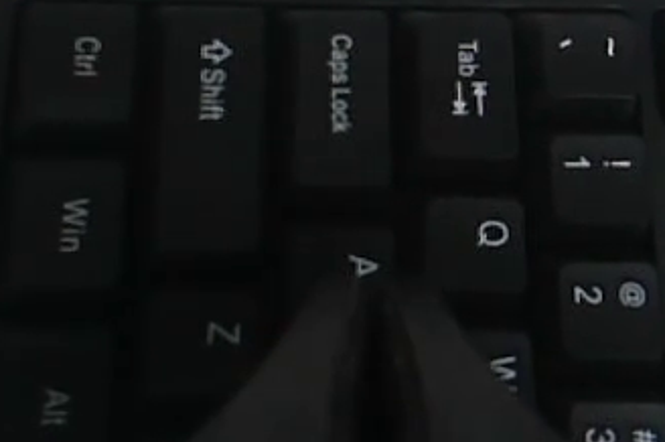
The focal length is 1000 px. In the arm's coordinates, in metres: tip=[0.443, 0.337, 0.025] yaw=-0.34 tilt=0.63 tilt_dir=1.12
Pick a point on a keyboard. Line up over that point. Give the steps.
Keyboard: pixel (142, 157)
Going straight down, the gripper lands at: (343, 393)
Offset right in the picture ~ -0.032 m
Offset up in the picture ~ 0.032 m
Picture right, in the arm's axes = (cos(yaw), sin(yaw)) = (cos(-0.34), sin(-0.34)) = (0.943, -0.333)
Picture up, in the arm's axes = (-sin(yaw), cos(yaw)) = (0.333, 0.943)
Move = offset right * picture right + offset up * picture up = -0.032 * (0.943, -0.333) + 0.032 * (0.333, 0.943) = (-0.020, 0.041) m
New position = tip + move = (0.443, 0.337) + (-0.020, 0.041) = (0.423, 0.378) m
Length of the move = sqrt((-0.020)**2 + 0.041**2) = 0.046 m
Lined up already (within 0.02 m)? 0.046 >= 0.02, so no
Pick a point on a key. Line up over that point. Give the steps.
Key: pixel (213, 45)
Going straight down, the gripper lands at: (343, 393)
Offset right in the picture ~ -0.022 m
Offset up in the picture ~ 0.050 m
Picture right, in the arm's axes = (cos(yaw), sin(yaw)) = (cos(-0.34), sin(-0.34)) = (0.943, -0.333)
Picture up, in the arm's axes = (-sin(yaw), cos(yaw)) = (0.333, 0.943)
Move = offset right * picture right + offset up * picture up = -0.022 * (0.943, -0.333) + 0.050 * (0.333, 0.943) = (-0.004, 0.054) m
New position = tip + move = (0.443, 0.337) + (-0.004, 0.054) = (0.439, 0.391) m
Length of the move = sqrt((-0.004)**2 + 0.054**2) = 0.054 m
Lined up already (within 0.02 m)? 0.054 >= 0.02, so no
